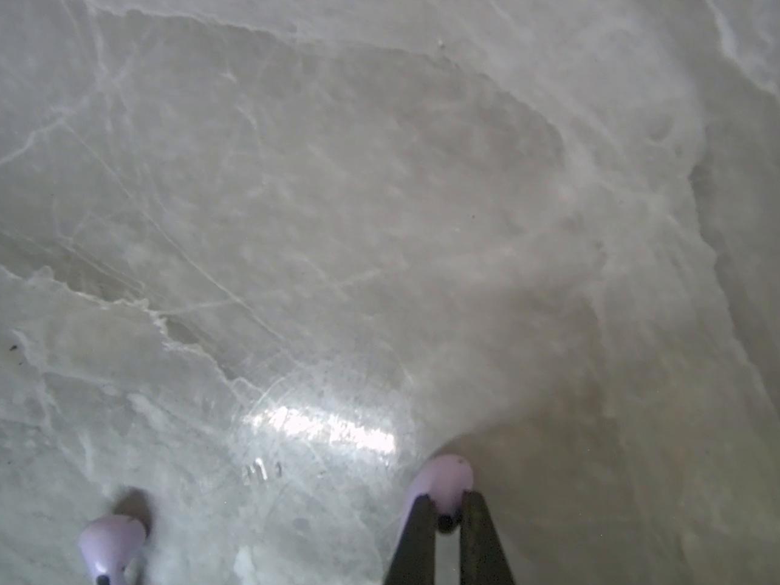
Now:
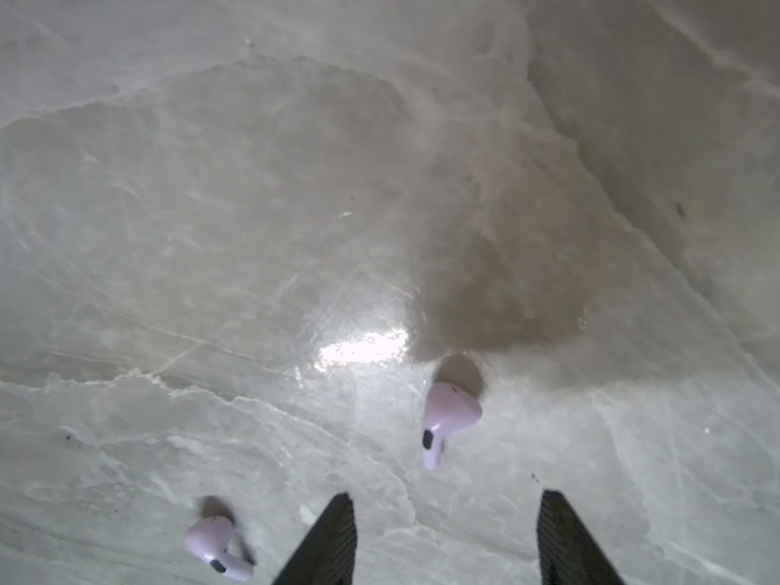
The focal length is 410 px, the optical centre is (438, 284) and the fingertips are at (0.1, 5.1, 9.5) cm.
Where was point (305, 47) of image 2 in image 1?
[491, 69]
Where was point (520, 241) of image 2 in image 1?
[627, 328]
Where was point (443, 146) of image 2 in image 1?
[585, 206]
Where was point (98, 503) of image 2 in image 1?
out of view
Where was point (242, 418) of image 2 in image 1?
[232, 406]
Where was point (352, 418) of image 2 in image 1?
[360, 457]
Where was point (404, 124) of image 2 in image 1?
[555, 170]
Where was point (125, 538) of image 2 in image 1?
out of view
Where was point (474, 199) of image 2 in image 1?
[595, 268]
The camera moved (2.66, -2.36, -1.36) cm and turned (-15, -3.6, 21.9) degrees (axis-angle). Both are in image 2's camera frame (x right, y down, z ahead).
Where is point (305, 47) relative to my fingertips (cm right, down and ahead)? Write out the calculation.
Match in image 1: (491, 69)
Lens distortion: small
With the camera's turn undone = (491, 69) rotated by (15, 3.6, -21.9) degrees = (405, -104)
Disparity in y = -104 − 47 = -151 px
Pixels from centre = -104 − 284 = -388 px
Depth = (focal length × move down − pixels from centre × move ahead) / disparity = (410 × (-2.36) − (-388) × (-1.36)) / (-151) = (-967.6 − 527.68) / (-151) = -1495.28 / (-151) = 9.9 cm
Right of the camera ≈ -3.2 cm
Down from the camera ≈ -5.4 cm
Offset = (right, down, depth) − fingertips = (-3.2, -5.4, 9.9) − (0.1, 5.1, 9.5) = (-3.3, -10.5, 0.4) cm
Would closing now pinch that exact spot? no
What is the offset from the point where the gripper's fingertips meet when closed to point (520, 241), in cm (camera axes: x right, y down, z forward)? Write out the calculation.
Match in image 1: (627, 328)
Lens distortion: small
With the camera's turn undone = (627, 328) rotated by (15, 3.6, -21.9) degrees = (647, 138)
Disparity in x = 647 − 520 = 127 px
Pixels from centre = 647 − 438 = 209 px
Depth = (focal length × move right − pixels from centre × move ahead) / disparity = (410 × 2.66 − 209 × (-1.36)) / 127 = (1090.6 − (-284.24)) / 127 = 1374.84 / 127 = 10.8 cm
Right of the camera = (x − centre x) × depth / focal length = (520 − 438) × 10.8 / 410 = 2.2 cm
Down from the camera = (y − centre y) × depth / focal length = (241 − 284) × 10.8 / 410 = -1.1 cm
Offset = (right, down, depth) − fingertips = (2.2, -1.1, 10.8) − (0.1, 5.1, 9.5) = (2.1, -6.2, 1.3) cm
Would closing now pinch that exact spot? no
